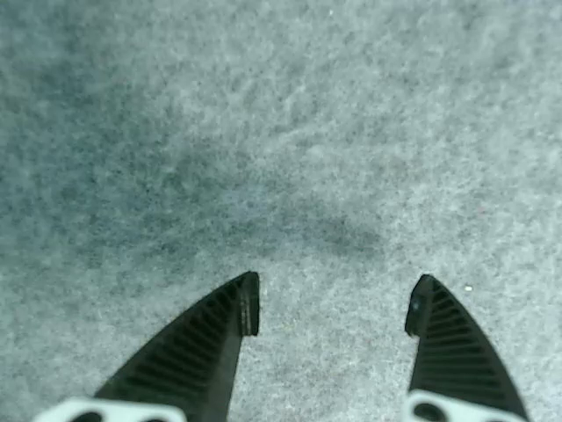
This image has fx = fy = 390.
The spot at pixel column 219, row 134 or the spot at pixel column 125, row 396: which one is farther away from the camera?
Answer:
Between the spot at pixel column 219, row 134 and the spot at pixel column 125, row 396, the greater distance from the camera belongs to the spot at pixel column 219, row 134.
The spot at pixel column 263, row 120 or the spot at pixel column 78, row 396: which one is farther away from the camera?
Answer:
Between the spot at pixel column 263, row 120 and the spot at pixel column 78, row 396, the greater distance from the camera belongs to the spot at pixel column 78, row 396.
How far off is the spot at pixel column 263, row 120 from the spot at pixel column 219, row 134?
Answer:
The actual distance between the spot at pixel column 219, row 134 and the spot at pixel column 263, row 120 is close to 1.5 cm.
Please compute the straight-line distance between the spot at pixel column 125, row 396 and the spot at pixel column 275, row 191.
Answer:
The distance separating the spot at pixel column 125, row 396 and the spot at pixel column 275, row 191 is roughly 7.4 cm.
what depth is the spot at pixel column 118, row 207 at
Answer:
In this image, the depth of the spot at pixel column 118, row 207 is roughly 13.2 cm.
